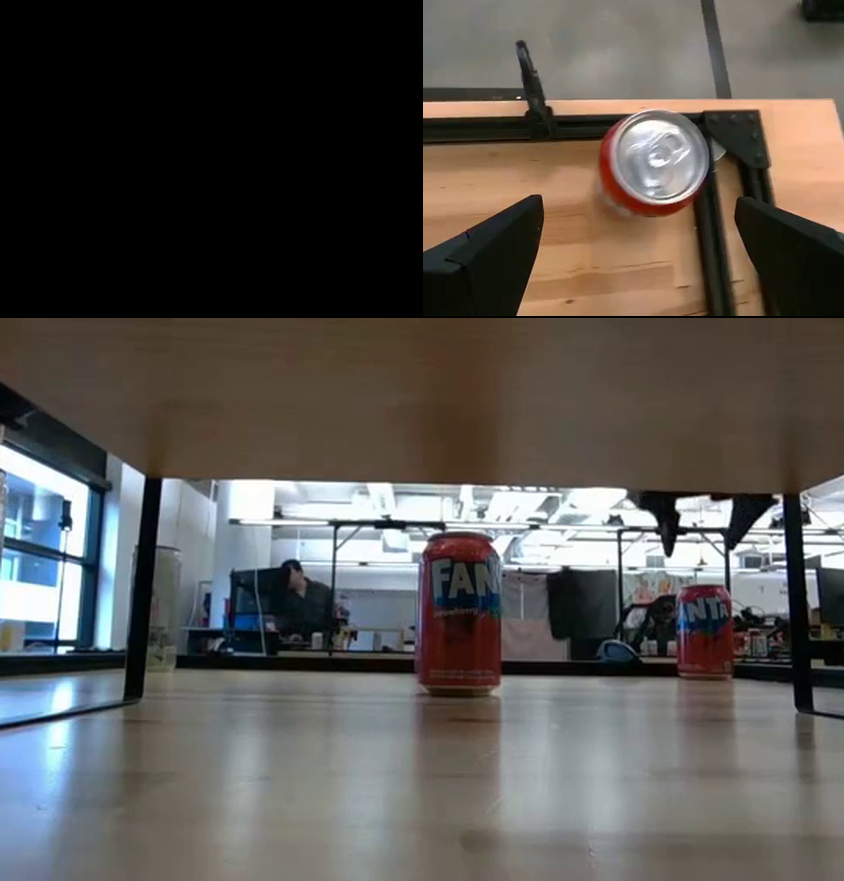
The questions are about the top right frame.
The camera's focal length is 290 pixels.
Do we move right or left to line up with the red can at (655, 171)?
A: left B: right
B
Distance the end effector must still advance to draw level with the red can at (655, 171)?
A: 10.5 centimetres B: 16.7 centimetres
A
